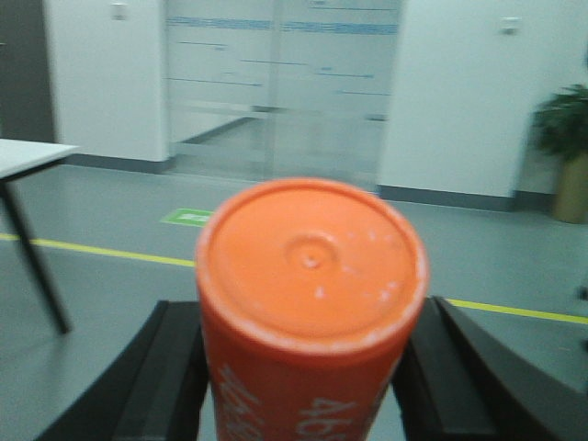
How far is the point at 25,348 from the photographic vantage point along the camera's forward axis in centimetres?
160.5

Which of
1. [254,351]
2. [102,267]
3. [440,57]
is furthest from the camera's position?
[440,57]

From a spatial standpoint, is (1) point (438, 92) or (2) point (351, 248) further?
(1) point (438, 92)

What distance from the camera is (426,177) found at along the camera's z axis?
125.74 inches

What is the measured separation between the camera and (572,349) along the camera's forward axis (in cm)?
177.1

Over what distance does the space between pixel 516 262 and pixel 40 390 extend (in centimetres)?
226.1

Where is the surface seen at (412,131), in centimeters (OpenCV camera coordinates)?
(80.9, -50.9, 312.8)

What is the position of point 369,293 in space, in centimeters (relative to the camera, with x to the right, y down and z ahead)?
(1.4, 1.6, 8.4)

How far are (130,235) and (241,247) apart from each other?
2.597 meters

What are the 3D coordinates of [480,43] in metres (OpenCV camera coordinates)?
(1.167, -1.027, 2.897)

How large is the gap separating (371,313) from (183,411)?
0.123ft

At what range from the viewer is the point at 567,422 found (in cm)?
6.6

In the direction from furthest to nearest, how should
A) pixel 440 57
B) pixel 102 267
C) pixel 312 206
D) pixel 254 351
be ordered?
pixel 440 57 → pixel 102 267 → pixel 312 206 → pixel 254 351

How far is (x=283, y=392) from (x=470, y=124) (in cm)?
323.7

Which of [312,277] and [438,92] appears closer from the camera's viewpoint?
[312,277]

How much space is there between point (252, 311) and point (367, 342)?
0.067 ft

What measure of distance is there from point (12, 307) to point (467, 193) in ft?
8.951

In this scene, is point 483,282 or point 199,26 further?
point 199,26

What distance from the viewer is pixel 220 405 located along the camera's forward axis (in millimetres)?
95

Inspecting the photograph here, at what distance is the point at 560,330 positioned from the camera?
1.887 meters

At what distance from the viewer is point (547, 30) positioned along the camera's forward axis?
2.803 m

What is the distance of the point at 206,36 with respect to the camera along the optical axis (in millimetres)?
3302

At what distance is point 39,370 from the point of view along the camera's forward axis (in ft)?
4.945
